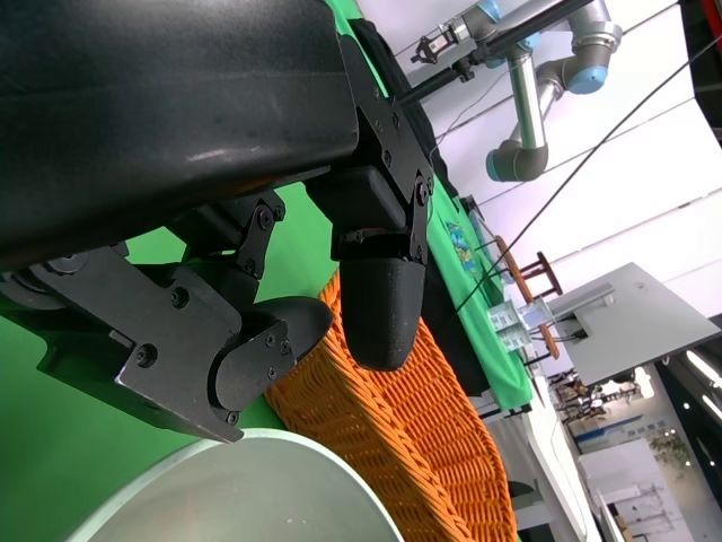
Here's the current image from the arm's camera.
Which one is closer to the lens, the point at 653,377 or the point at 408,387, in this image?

point at 408,387

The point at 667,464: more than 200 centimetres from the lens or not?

Yes.

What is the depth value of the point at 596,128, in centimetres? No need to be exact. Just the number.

172

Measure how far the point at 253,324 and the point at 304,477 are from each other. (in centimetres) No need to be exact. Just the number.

11

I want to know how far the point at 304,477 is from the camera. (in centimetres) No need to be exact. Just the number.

20

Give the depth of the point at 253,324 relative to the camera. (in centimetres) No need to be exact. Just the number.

12

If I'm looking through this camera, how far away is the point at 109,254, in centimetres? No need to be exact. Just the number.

8

